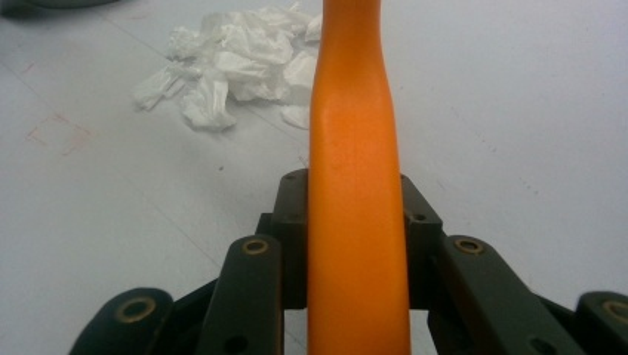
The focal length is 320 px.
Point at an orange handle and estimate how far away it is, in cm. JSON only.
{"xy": [359, 323], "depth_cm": 6.8}
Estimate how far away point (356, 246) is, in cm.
7.4
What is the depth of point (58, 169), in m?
0.22
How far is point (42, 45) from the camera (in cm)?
29.1
